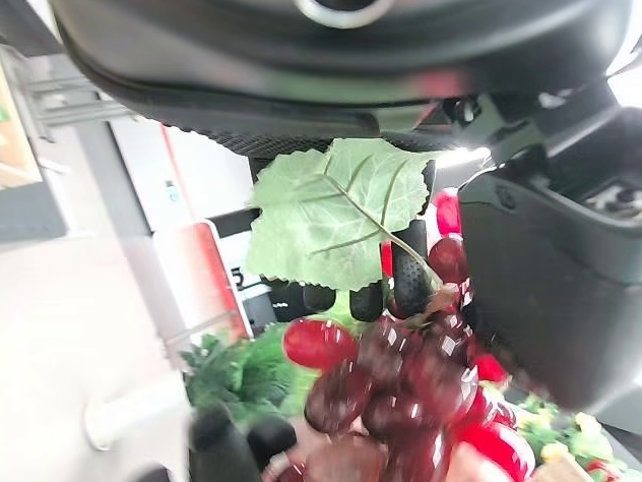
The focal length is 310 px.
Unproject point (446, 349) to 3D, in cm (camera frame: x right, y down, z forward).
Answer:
(3.8, 3.3, 9.1)

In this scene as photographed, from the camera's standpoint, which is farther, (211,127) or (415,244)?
(415,244)

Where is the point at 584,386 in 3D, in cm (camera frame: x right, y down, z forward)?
(6.4, 3.5, 7.1)

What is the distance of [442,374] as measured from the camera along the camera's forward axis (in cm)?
9.1

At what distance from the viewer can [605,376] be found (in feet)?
0.217

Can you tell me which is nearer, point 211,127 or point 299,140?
point 211,127

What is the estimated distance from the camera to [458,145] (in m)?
0.062

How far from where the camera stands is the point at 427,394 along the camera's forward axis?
0.092m

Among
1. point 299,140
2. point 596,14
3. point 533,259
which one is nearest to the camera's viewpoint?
point 596,14

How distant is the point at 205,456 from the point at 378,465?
0.229ft

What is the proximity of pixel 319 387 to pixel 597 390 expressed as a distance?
7.8 cm

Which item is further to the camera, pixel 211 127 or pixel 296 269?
pixel 296 269

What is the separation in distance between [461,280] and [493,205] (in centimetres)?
4.7

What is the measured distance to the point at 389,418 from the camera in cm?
9.4

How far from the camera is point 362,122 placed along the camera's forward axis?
0.193ft

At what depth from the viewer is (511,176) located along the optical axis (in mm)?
59

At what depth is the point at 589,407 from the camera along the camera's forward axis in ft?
0.244

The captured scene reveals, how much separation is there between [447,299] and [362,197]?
47mm

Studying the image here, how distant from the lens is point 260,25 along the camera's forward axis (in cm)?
4.8

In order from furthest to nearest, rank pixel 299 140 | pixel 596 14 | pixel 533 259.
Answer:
pixel 299 140, pixel 533 259, pixel 596 14

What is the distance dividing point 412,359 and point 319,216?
5.9cm

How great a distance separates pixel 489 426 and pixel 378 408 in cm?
5.3

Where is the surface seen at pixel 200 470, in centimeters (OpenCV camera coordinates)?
(-4.6, 8.8, 11.9)
